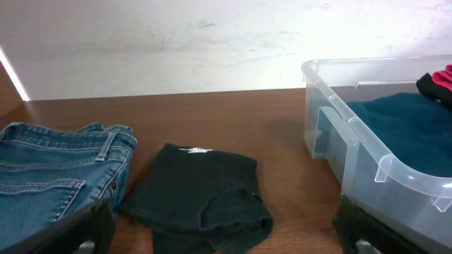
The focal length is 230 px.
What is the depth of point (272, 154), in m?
0.393
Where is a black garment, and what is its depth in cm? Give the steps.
Location: (195, 201)
Opposite edges: (127, 198), (260, 198)
Span in pixels = 260 - 127 = 133 px
Actual span ~ 16.5 cm
Depth = focal length * actual span / span in pixels = 230 * 16.5 / 133 = 28.5 cm
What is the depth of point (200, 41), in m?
0.554
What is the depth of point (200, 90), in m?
0.620
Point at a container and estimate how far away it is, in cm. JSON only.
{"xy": [408, 194], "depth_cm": 16.6}
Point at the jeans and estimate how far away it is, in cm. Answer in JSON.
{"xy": [65, 166], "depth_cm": 32.9}
